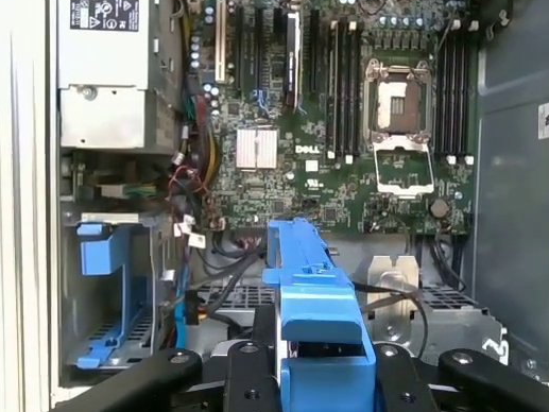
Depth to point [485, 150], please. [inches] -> about 18.6 in
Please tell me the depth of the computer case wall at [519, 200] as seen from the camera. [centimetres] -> about 40.6 cm
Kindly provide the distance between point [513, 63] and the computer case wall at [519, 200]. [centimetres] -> about 14.1 cm
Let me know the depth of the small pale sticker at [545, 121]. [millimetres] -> about 370 mm
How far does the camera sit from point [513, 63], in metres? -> about 0.424 m
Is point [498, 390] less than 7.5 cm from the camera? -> nope
